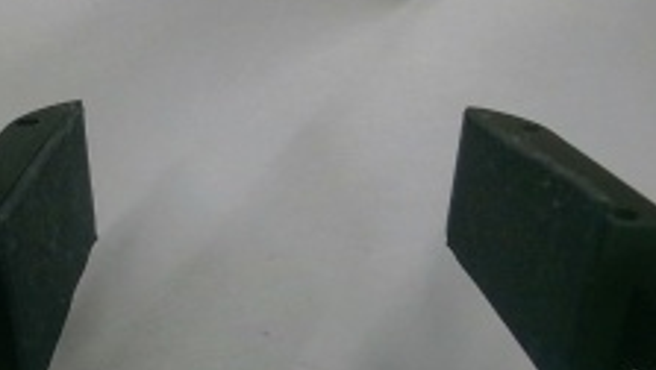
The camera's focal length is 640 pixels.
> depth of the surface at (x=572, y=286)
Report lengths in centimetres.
8.3
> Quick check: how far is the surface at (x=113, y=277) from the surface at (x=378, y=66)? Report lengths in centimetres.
8.0
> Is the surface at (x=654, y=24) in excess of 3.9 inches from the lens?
yes
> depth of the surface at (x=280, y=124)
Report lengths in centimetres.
14.1
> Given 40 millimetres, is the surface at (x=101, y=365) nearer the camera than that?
no
